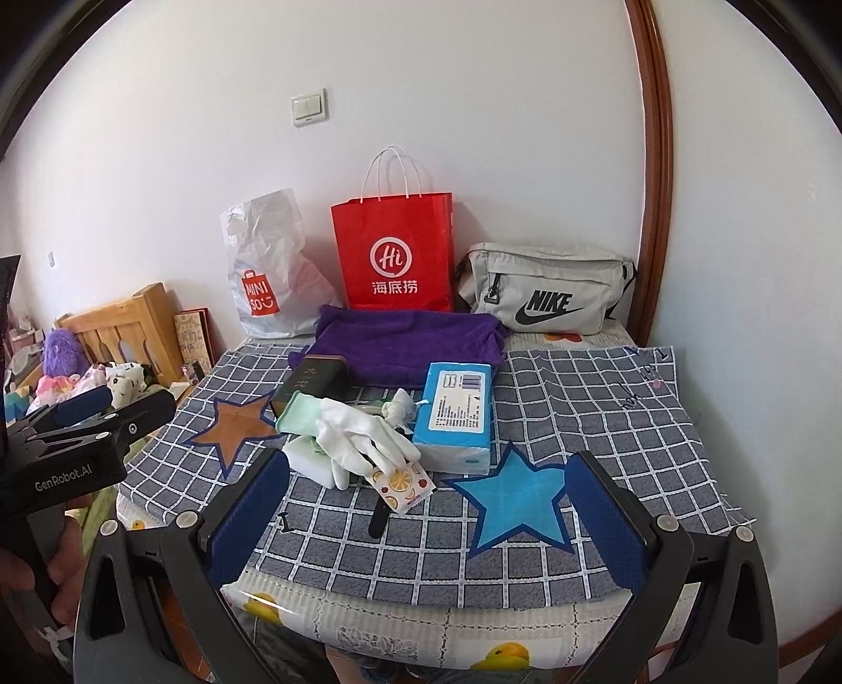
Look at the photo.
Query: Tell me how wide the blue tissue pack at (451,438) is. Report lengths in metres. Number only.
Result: 0.090
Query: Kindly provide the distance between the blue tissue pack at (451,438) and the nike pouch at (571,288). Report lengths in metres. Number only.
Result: 0.425
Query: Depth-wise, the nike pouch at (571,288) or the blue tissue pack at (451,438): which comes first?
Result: blue tissue pack
